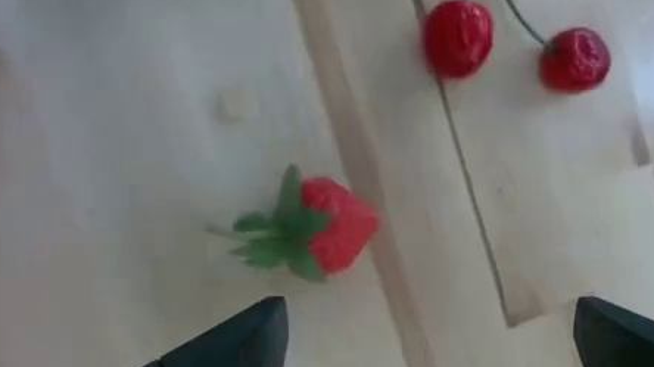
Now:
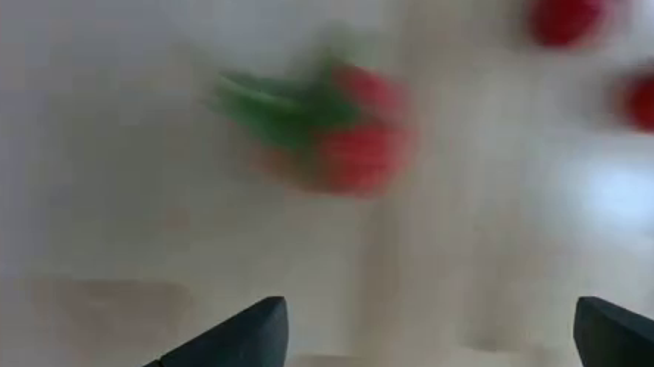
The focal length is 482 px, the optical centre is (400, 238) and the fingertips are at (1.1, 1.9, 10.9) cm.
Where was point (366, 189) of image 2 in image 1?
[350, 262]
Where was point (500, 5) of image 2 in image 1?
[404, 53]
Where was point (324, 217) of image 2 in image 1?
[343, 288]
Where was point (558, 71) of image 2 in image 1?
[479, 88]
